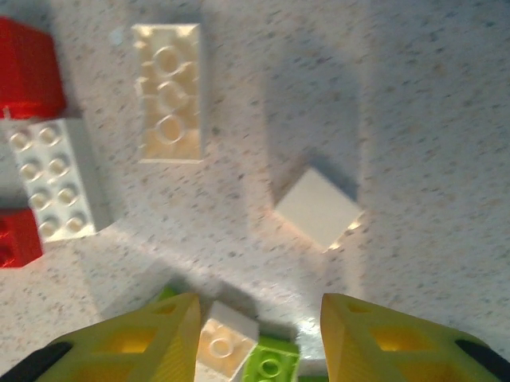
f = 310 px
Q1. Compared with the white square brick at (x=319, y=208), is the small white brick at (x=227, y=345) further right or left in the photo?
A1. Left

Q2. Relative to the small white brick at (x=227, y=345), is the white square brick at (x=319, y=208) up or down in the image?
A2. Up

